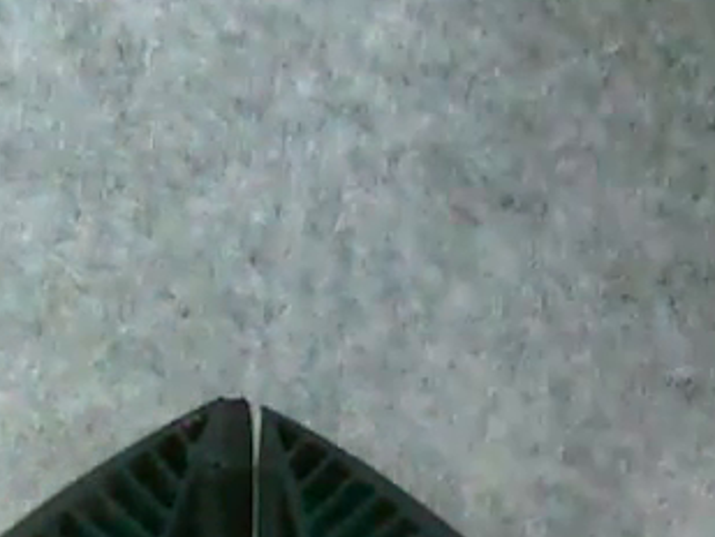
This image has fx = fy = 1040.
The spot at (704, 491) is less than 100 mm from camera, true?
No
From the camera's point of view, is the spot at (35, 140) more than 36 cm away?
No
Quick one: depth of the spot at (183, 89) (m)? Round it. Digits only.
0.21
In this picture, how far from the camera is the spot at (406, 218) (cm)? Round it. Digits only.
22
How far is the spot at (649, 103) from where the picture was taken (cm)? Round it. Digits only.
22
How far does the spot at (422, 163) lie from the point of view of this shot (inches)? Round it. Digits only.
9
